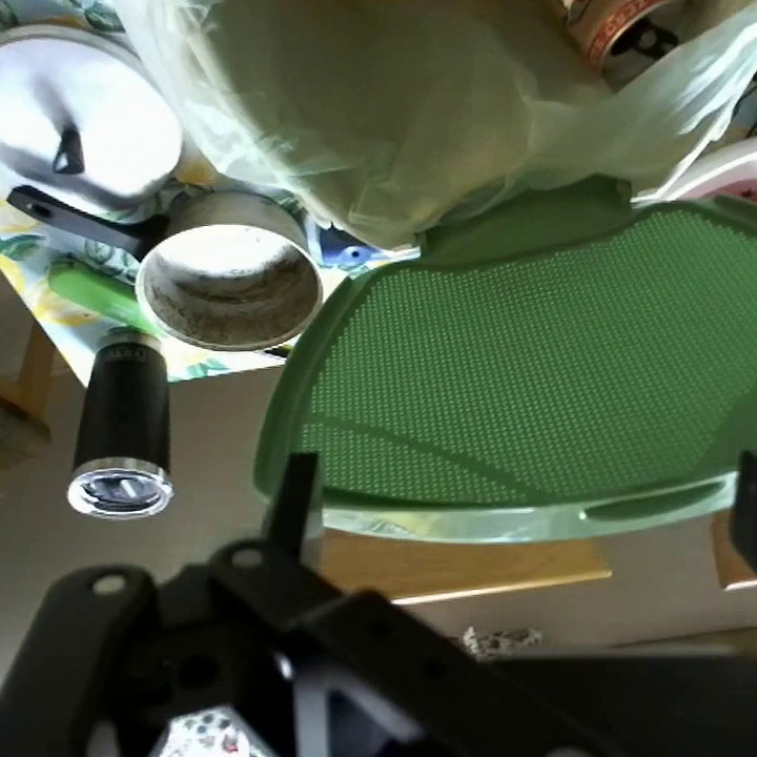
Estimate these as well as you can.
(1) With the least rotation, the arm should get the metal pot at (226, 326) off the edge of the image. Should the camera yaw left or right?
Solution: Right.
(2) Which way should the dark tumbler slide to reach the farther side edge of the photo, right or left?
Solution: Right.
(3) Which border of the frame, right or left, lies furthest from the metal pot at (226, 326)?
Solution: Right.
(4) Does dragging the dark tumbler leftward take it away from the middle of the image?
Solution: Yes.
